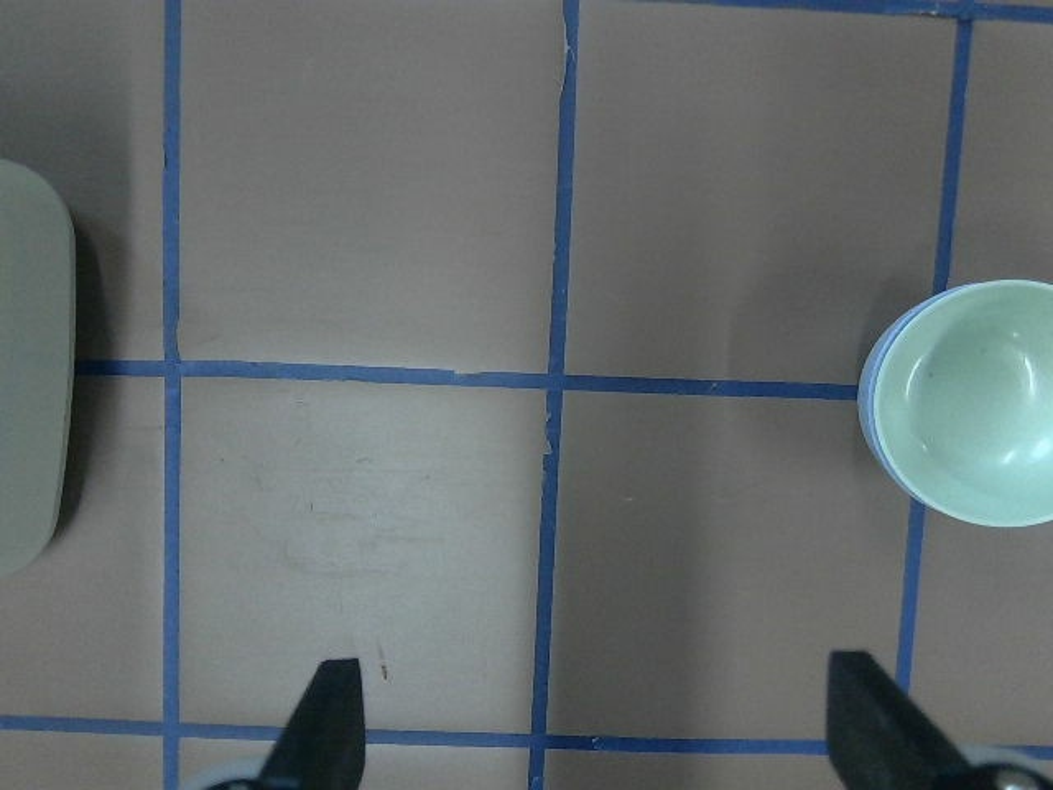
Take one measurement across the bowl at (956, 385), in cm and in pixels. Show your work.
Physical size ≈ 12.8 cm
Edges: (955, 288), (955, 517)
Size in the image = 517 − 288 = 229 px
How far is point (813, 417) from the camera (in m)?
0.491
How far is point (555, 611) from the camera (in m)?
0.498
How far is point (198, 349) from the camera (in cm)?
47.8
